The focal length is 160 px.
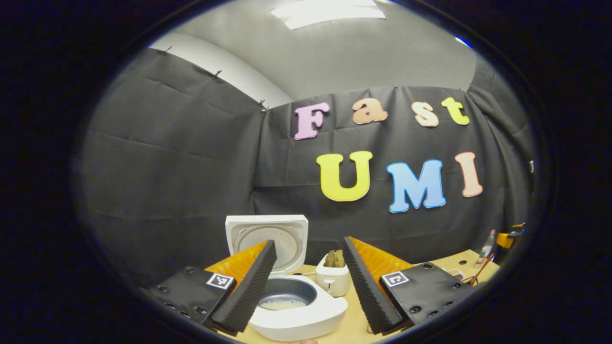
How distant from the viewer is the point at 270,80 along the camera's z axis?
2363 mm

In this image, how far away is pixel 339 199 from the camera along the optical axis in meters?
0.88

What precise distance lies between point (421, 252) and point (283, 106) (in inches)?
67.48

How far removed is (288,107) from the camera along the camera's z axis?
1319 millimetres

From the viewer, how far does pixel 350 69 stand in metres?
1.89

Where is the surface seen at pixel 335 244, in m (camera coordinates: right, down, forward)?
(0.175, 0.493, 0.831)

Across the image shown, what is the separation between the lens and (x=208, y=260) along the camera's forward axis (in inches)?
26.60

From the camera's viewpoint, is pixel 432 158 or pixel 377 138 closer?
pixel 432 158

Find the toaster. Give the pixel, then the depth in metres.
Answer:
[333, 278], 0.451 metres

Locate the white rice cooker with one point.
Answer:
(306, 317)

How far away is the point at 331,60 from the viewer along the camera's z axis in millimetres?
1751

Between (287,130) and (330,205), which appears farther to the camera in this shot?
(287,130)

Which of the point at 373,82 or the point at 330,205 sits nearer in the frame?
the point at 330,205

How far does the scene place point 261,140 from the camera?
1336 millimetres

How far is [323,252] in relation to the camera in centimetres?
84.8

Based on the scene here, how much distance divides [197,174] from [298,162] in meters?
0.70

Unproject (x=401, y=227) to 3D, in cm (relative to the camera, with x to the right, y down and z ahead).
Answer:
(52.1, 33.3, 67.7)

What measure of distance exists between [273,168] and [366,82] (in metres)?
2.39

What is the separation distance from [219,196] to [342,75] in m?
2.69
